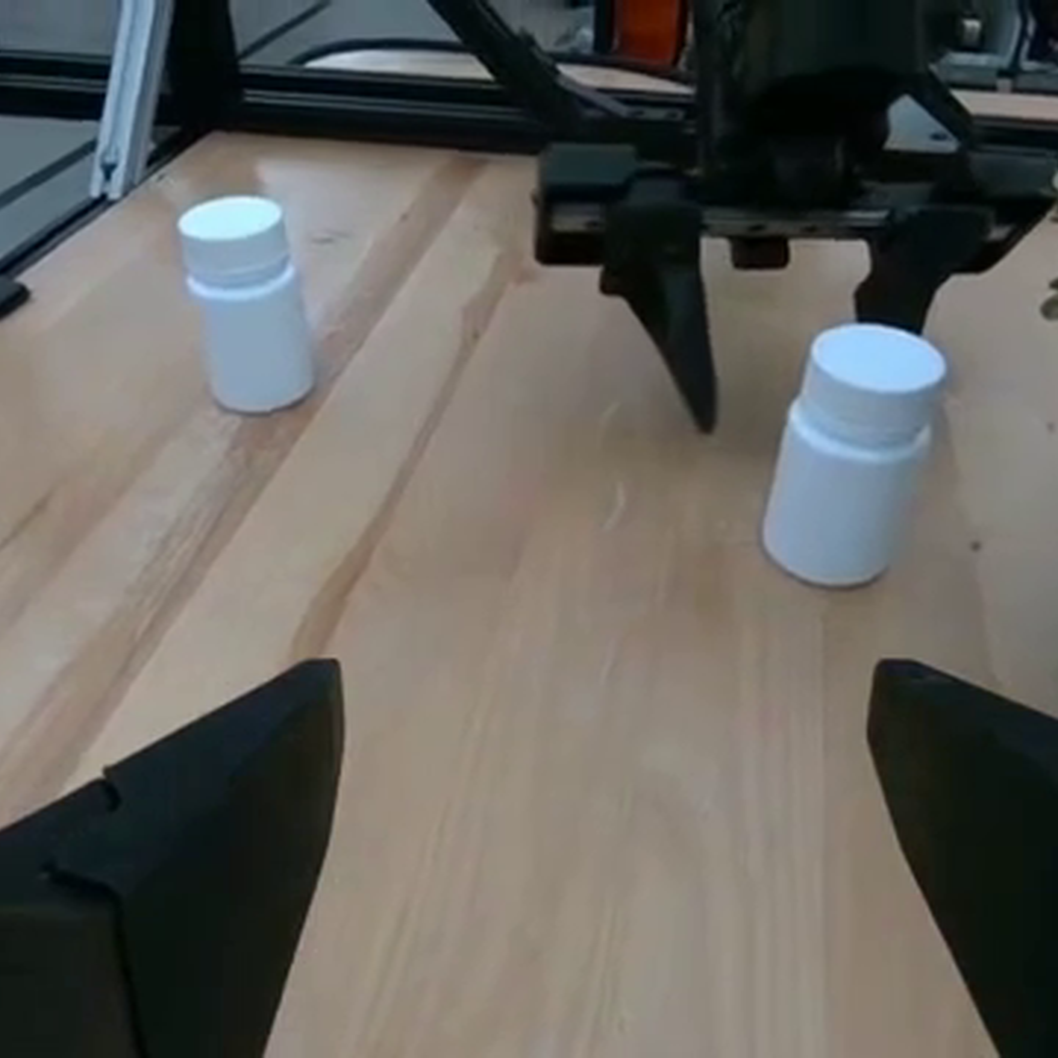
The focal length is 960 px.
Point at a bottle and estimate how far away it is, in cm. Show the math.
Position in the image: (853, 445)
Endpoints: (820, 584), (884, 327)
Apparent size = √((884 − 820)² + (584 − 327)²) = 265 px
True size ≈ 7.7 cm
Depth = focal length × true size ÷ apparent size = 960 × 7.7 ÷ 265 = 27.9 cm
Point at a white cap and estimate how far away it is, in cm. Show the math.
Position in the image: (874, 365)
Endpoints: (809, 368), (937, 400)
Apparent size = √((937 − 809)² + (400 − 368)²) = 132 px
True size ≈ 3.4 cm
Depth = focal length × true size ÷ apparent size = 960 × 3.4 ÷ 132 = 24.7 cm
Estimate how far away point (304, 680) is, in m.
0.100
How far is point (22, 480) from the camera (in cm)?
33.6
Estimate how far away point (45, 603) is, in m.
0.290
